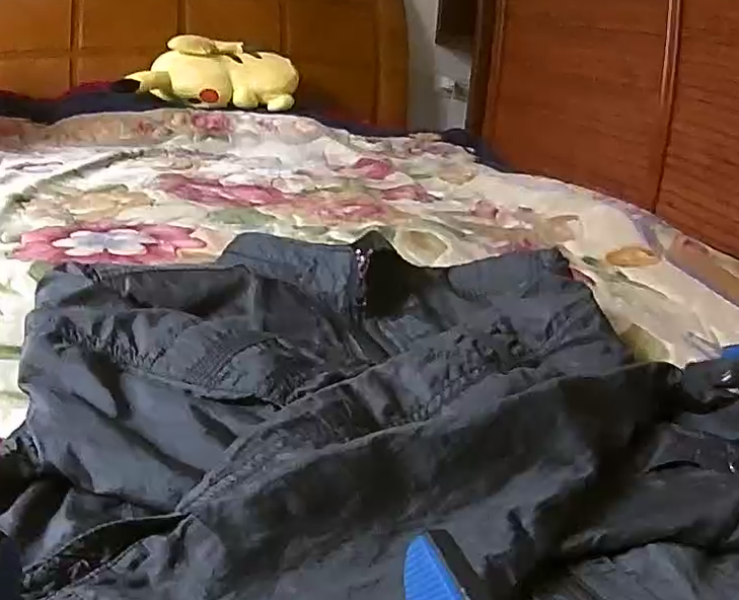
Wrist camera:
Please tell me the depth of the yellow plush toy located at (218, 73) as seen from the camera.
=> ~1.52 metres
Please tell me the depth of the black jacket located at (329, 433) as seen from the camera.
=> ~0.29 metres
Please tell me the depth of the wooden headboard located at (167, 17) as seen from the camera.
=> ~1.62 metres
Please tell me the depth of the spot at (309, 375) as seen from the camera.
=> ~0.34 metres
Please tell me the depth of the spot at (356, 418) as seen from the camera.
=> ~0.31 metres
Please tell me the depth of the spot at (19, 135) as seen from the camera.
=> ~1.20 metres
